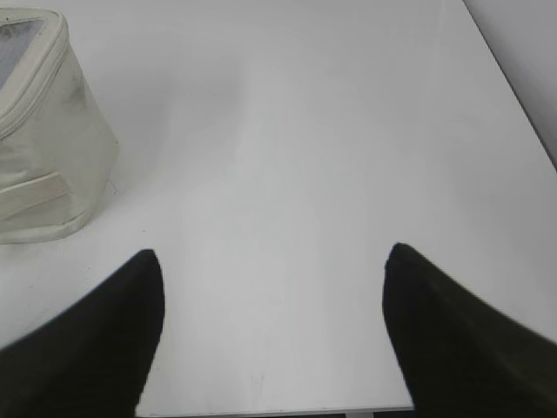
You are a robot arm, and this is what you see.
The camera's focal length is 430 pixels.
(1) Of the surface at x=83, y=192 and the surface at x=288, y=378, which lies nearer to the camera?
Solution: The surface at x=288, y=378 is nearer the lens.
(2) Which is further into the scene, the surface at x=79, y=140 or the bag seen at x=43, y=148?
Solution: The surface at x=79, y=140, I'd say.
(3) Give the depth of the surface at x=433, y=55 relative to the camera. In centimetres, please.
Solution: It's 51.9 cm away.
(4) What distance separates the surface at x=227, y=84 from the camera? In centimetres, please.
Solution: 49.5 cm from the camera.
